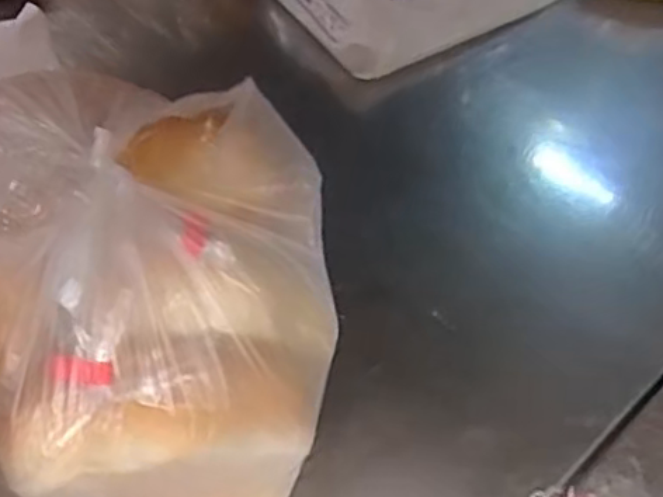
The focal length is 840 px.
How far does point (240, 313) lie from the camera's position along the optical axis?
14.51 inches

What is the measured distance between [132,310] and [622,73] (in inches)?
25.57

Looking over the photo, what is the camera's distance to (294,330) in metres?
0.397

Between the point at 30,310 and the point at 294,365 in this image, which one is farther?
the point at 294,365

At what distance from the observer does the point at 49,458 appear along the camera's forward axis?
1.054 feet

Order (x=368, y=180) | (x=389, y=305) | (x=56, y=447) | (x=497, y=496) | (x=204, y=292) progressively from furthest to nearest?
1. (x=368, y=180)
2. (x=389, y=305)
3. (x=497, y=496)
4. (x=204, y=292)
5. (x=56, y=447)

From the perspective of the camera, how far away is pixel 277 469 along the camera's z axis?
0.402 m

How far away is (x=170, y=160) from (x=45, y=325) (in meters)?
0.094

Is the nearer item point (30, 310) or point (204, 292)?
point (30, 310)

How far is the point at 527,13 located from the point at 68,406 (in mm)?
635

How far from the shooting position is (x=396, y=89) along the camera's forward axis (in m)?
0.735

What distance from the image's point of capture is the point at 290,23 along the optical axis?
76.1 cm

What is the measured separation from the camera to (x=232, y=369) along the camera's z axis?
36.0 centimetres

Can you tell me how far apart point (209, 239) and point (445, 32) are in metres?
0.444

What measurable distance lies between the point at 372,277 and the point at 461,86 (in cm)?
21.7

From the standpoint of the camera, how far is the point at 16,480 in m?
0.326

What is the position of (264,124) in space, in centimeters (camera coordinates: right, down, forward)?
(-3.1, -5.8, 38.8)

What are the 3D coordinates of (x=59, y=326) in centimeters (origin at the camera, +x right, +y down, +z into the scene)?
(-10.6, 3.1, 32.1)

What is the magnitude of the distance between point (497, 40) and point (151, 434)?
58.6 centimetres

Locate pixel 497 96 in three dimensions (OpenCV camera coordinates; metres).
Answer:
(0.139, -0.131, 0.742)

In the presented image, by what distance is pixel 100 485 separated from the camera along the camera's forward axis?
0.335 meters

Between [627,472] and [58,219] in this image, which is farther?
[627,472]

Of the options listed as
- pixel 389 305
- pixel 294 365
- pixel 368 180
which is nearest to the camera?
pixel 294 365
